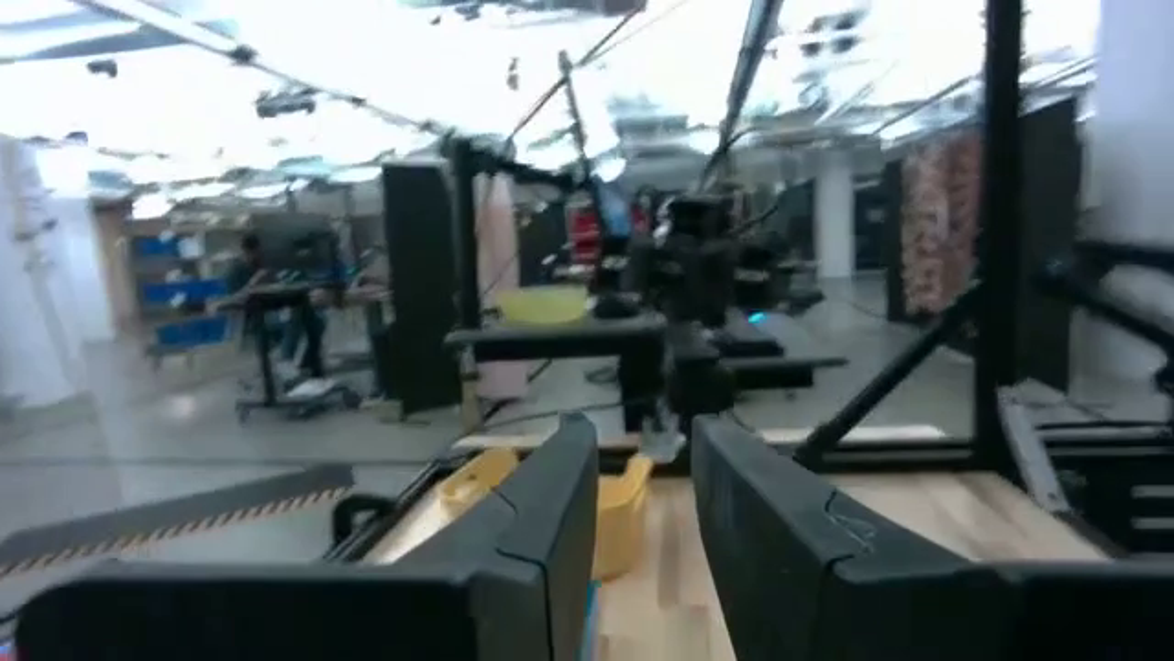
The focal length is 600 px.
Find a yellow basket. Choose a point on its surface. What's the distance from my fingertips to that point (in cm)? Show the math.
Where the fingertips would meet: pixel (647, 440), depth ≈ 11.0 cm
Yellow basket: pixel (536, 305), depth ≈ 127.7 cm
Forward = object depth - fingertip depth = 127.7 - 11.0 = 116.7 cm
Right of the fingertips ≈ -13.0 cm
Down from the fingertips ≈ -8.4 cm
Distance = sqrt(forward^2 + right^2 + down^2) = sqrt(116.7^2 + (-13.0)^2 + (-8.4)^2) = 117.7 cm
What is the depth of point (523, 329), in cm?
121.2
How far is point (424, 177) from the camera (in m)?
3.432
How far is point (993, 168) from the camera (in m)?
0.677
